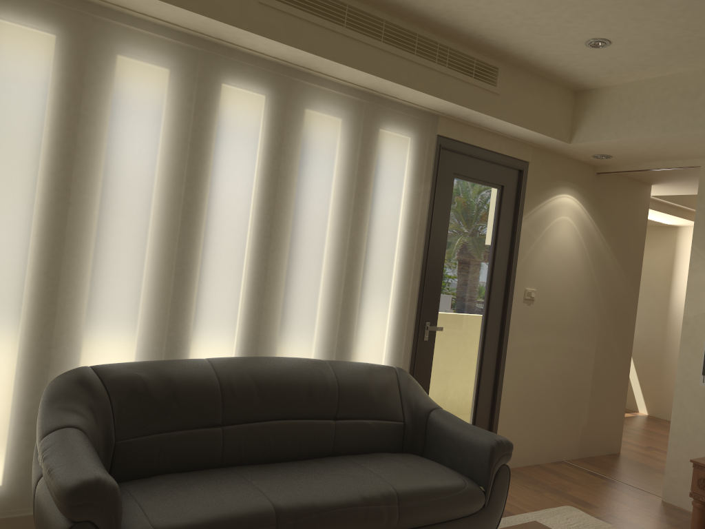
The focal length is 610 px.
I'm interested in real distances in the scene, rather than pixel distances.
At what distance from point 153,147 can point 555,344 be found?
12.0 feet

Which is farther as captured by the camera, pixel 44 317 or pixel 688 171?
pixel 688 171

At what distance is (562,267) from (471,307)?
1.06m

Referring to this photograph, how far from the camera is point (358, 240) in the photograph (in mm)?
3927

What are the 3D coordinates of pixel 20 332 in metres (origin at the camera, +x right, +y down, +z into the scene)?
(-1.55, 0.32, 2.85)

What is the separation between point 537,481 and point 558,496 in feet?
0.97

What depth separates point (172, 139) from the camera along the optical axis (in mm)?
3200

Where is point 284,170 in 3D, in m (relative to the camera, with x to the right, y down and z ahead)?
(-0.40, -0.55, 3.59)

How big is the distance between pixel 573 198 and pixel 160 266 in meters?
3.57

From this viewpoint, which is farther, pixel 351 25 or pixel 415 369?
pixel 415 369

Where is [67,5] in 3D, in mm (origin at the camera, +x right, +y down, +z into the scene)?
(-1343, -1217, 2874)

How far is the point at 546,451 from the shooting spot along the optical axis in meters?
5.23

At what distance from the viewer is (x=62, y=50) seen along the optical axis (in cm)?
288

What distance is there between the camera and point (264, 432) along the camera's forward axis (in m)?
3.12

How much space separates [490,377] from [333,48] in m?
2.78

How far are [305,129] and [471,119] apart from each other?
4.27ft

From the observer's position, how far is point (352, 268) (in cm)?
392

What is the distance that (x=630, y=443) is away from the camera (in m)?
6.33

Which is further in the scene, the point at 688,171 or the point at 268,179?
the point at 688,171

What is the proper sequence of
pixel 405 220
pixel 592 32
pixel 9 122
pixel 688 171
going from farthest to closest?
pixel 688 171
pixel 405 220
pixel 592 32
pixel 9 122

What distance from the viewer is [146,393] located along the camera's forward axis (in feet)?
9.29

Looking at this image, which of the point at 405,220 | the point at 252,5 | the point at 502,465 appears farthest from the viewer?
the point at 405,220

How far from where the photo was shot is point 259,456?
3.11 meters
